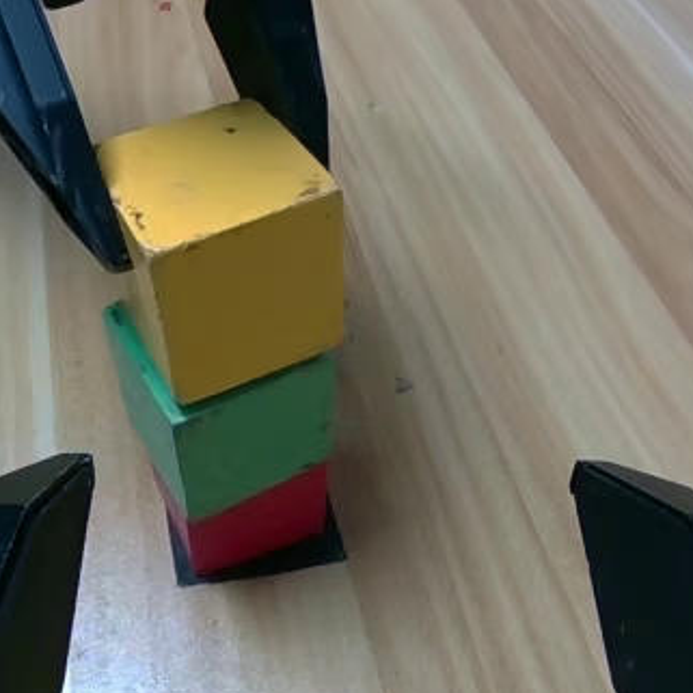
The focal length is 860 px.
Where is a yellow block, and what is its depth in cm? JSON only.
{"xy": [227, 208], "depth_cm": 15.9}
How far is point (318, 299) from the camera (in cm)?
17.4
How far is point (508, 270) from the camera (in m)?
0.31
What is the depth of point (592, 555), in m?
0.12
